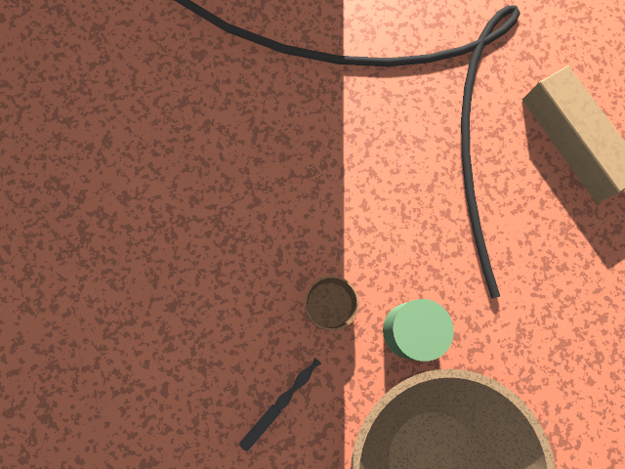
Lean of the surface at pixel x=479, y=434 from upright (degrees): 36 deg
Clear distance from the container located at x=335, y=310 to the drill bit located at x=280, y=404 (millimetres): 17 mm
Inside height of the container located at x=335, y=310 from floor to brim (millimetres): 16 mm
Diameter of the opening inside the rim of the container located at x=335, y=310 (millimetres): 28 mm
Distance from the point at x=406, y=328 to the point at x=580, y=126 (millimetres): 165 mm
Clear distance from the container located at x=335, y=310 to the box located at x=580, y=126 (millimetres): 165 mm
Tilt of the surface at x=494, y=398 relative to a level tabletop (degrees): 65 deg
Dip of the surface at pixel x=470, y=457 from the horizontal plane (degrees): 0 deg
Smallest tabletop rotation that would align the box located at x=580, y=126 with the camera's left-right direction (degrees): 59 deg
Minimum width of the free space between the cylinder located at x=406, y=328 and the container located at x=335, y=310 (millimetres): 19 mm
